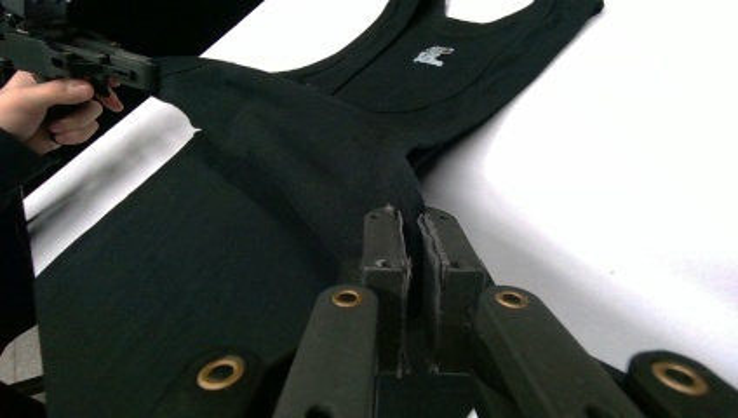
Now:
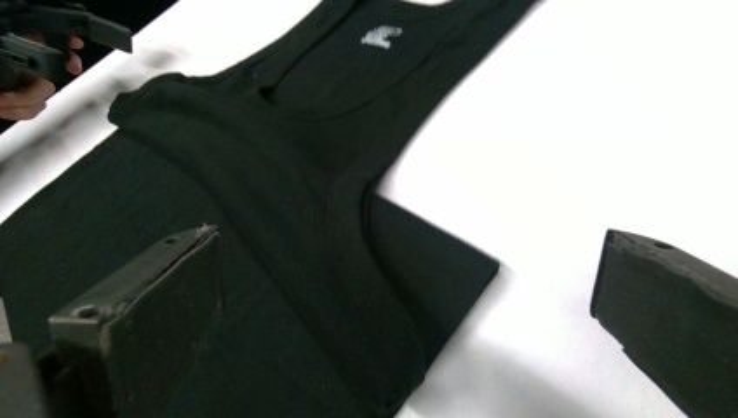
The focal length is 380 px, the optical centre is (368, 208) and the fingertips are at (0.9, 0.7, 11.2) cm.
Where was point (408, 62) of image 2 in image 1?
[461, 79]
